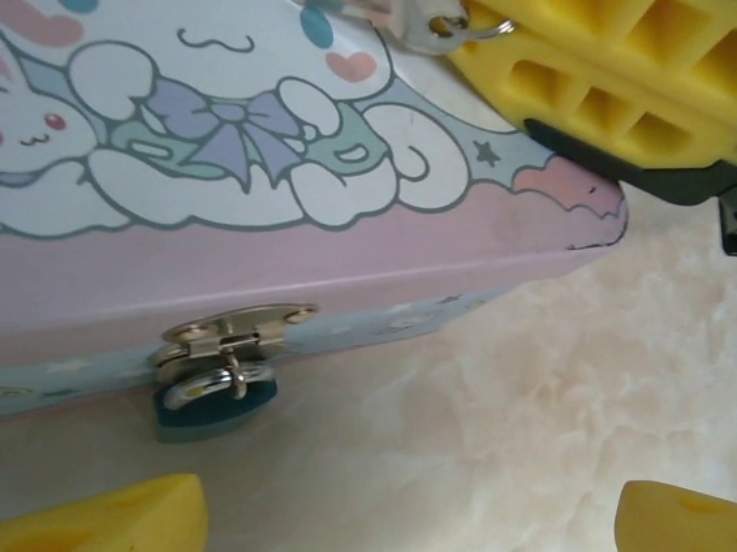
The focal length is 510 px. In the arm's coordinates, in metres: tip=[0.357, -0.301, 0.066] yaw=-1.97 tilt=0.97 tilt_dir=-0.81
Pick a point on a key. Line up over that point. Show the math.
Key: at (422, 22)
Spot straight below the gripper: (315, 511)
Error right in the image ≈ -0.019 m, ignoring height (the point only appears right of the landing spot because of the viewpoint)
Error up in the image ≈ 0.073 m
Image right, in the arm's axes = (cos(yaw), sin(yaw)) = (cos(-1.97), sin(-1.97)) = (-0.389, -0.921)
Image up, in the arm's axes = (-sin(yaw), cos(yaw)) = (0.921, -0.389)
Move = error right × image right + error up × image up = -0.019 × (-0.389, -0.921) + 0.073 × (0.921, -0.389) = (0.075, -0.011) m
Goal = tip + move = (0.357, -0.301) + (0.075, -0.011) = (0.432, -0.312) m
Length of the move = √(0.075² + (-0.011)²) = 0.076 m
Already lined up (within 0.02 m)? 0.076 ≥ 0.02, so no
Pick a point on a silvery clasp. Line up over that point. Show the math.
Silvery clasp: at (233, 332)
Spot straight below the gripper: (315, 511)
Error right in the image ≈ -0.036 m
Error up in the image ≈ 0.025 m
Image right, in the arm's axes = (cos(yaw), sin(yaw)) = (cos(-1.97), sin(-1.97)) = (-0.389, -0.921)
Image up, in the arm's axes = (-sin(yaw), cos(yaw)) = (0.921, -0.389)
Move = error right × image right + error up × image up = -0.036 × (-0.389, -0.921) + 0.025 × (0.921, -0.389) = (0.037, 0.023) m
Goal = tip + move = (0.357, -0.301) + (0.037, 0.023) = (0.394, -0.278) m
Length of the move = √(0.037² + 0.023²) = 0.044 m
Already lined up (within 0.02 m)? 0.044 ≥ 0.02, so no
